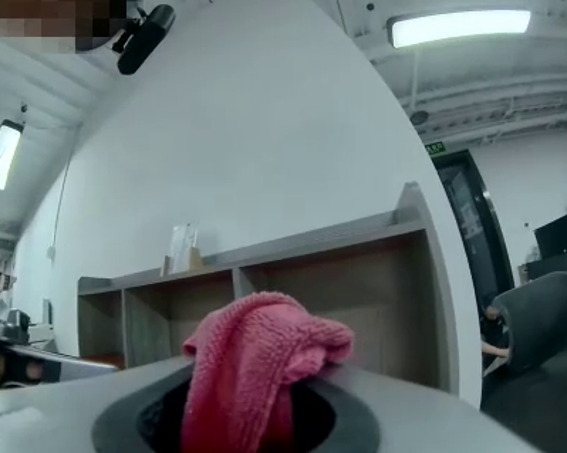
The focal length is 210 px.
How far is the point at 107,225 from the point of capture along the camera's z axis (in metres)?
0.713

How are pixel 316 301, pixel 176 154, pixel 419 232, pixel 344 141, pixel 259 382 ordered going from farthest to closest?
pixel 176 154 > pixel 344 141 > pixel 316 301 > pixel 419 232 > pixel 259 382

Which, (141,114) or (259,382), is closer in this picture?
(259,382)

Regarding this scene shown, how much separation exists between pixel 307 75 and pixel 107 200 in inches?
36.47

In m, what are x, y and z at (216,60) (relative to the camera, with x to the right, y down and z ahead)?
(-0.233, -0.670, 0.719)

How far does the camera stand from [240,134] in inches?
21.97

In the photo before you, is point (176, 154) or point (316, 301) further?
point (176, 154)

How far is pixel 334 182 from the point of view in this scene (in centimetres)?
43.4

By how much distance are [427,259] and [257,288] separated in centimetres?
24.7

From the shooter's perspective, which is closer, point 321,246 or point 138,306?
point 321,246

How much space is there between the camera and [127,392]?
0.142 feet

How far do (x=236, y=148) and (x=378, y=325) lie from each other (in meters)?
0.515

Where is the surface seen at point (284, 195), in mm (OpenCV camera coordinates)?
(4, -67, 465)

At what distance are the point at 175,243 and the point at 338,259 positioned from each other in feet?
1.223

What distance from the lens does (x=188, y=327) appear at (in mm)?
459

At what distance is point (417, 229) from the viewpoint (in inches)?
9.54

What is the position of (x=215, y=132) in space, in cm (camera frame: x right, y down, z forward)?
(-19.5, -28.5, 59.7)

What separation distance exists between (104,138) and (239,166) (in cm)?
112.7

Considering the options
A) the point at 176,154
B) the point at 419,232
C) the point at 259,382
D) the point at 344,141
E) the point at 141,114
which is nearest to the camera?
the point at 259,382

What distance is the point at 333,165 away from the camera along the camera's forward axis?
0.444m

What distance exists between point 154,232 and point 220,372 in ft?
2.115

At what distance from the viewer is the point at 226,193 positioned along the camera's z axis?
0.521 meters

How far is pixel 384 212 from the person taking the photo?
0.386 metres
